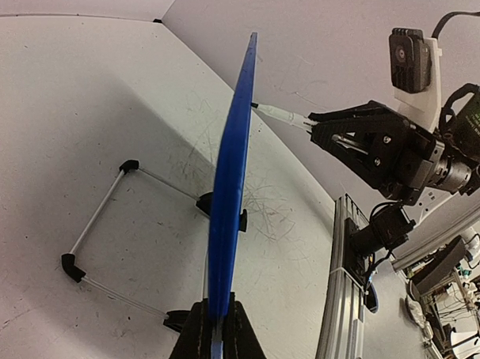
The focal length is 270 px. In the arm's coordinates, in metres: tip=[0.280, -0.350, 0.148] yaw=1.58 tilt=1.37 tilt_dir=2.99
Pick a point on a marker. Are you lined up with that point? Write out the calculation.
Marker: pixel (291, 119)
Where the gripper would land if lowered vertically: (107, 351)
Offset right in the image ≈ 0.045 m
Offset up in the image ≈ 0.149 m
Image right, in the arm's axes = (cos(yaw), sin(yaw)) = (cos(1.58), sin(1.58)) = (-0.009, 1.000)
Image up, in the arm's axes = (-sin(yaw), cos(yaw)) = (-1.000, -0.009)
Move = offset right · image right + offset up · image up = 0.045 · (-0.009, 1.000) + 0.149 · (-1.000, -0.009) = (-0.149, 0.044) m
Target = tip + move = (0.280, -0.350) + (-0.149, 0.044) = (0.131, -0.306) m
Distance to move = √((-0.149)² + 0.044²) = 0.155 m
Lined up (within 0.02 m)? 0.155 ≥ 0.02, so no
